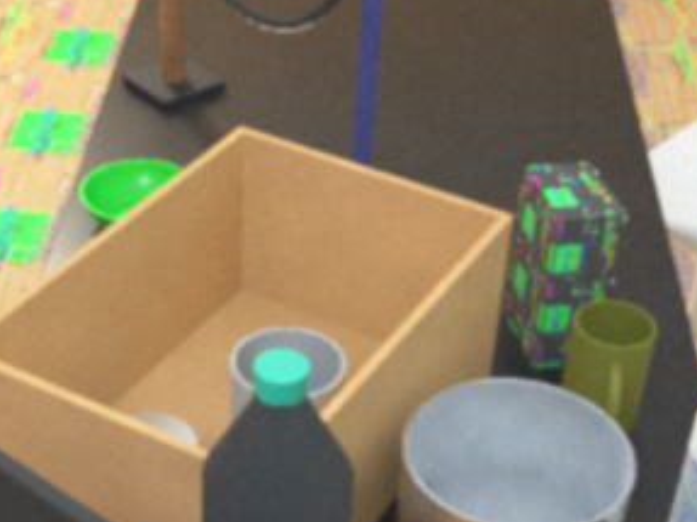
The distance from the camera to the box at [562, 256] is 4.1 ft.
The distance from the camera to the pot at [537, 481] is 3.9 ft.
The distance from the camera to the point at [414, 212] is 4.1 ft.
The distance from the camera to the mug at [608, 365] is 3.9 ft.
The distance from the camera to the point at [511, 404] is 3.8 ft.
